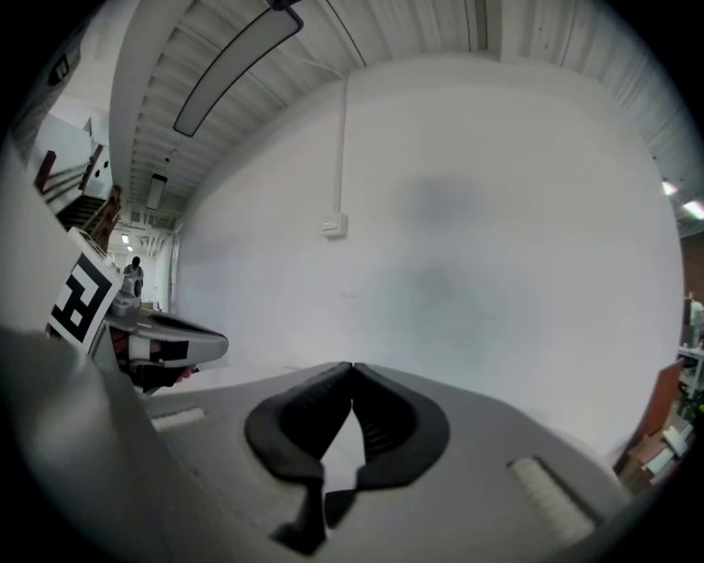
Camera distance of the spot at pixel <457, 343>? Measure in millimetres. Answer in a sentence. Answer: In camera coordinates, the spot at pixel <457, 343> has a depth of 438 mm.
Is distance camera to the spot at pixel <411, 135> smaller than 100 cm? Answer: yes
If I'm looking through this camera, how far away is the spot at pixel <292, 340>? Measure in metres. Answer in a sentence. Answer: From the lens, the spot at pixel <292, 340> is about 0.712 m away.
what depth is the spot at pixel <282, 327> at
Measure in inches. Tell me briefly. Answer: The depth of the spot at pixel <282, 327> is 29.2 in.
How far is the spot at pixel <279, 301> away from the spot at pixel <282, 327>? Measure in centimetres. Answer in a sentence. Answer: A string stretched from the spot at pixel <279, 301> to the spot at pixel <282, 327> would measure 12.2 cm.
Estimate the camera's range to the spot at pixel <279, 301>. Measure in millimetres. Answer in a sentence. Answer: Looking through the camera, the spot at pixel <279, 301> is about 752 mm away.
